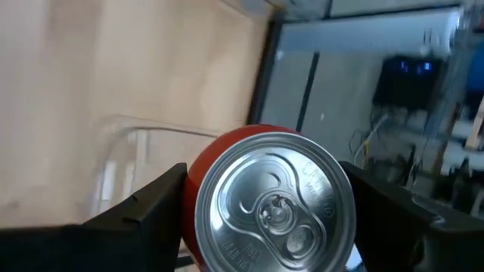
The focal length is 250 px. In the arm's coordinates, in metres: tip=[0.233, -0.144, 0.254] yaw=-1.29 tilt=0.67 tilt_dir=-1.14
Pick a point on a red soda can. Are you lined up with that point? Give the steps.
Red soda can: pixel (268, 199)
Going straight down, the gripper lands at: (264, 178)
Offset right in the picture ≈ -0.018 m
Offset up in the picture ≈ 0.006 m (measured parallel to the ground, though from here the point appears below the landing spot)
Picture right, in the arm's axes = (cos(yaw), sin(yaw)) = (cos(-1.29), sin(-1.29)) = (0.277, -0.961)
Picture up, in the arm's axes = (-sin(yaw), cos(yaw)) = (0.961, 0.277)
Move = offset right × picture right + offset up × picture up = -0.018 × (0.277, -0.961) + 0.006 × (0.961, 0.277) = (0.001, 0.019) m
New position = tip + move = (0.233, -0.144) + (0.001, 0.019) = (0.234, -0.125) m
Distance to move = √(0.001² + 0.019²) = 0.019 m
Lined up (within 0.02 m)? 0.019 < 0.02, so yes
